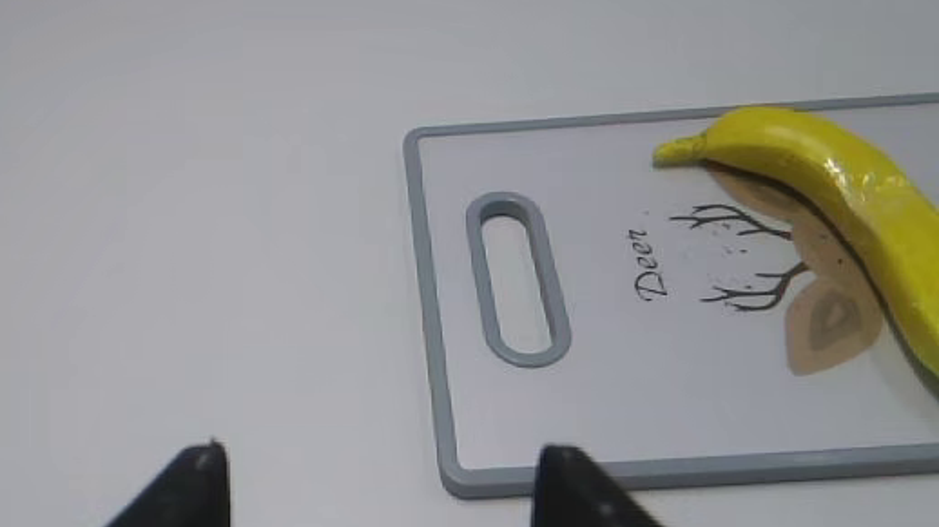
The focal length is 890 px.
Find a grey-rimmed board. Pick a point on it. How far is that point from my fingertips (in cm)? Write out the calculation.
Where the fingertips would meet: pixel (380, 517), depth ≈ 12.0 cm
Grey-rimmed board: pixel (577, 194), depth ≈ 48.0 cm
Ahead = object depth − fingertip depth = 48.0 − 12.0 = 36.0 cm
Right of the fingertips ≈ 11.3 cm
Down from the fingertips ≈ -7.7 cm
Total distance = √(ahead² + right² + down²) = √(36.0² + 11.3² + (-7.7)²) = 38.5 cm
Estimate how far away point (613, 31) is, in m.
0.574
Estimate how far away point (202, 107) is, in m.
0.554
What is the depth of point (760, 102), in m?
0.520
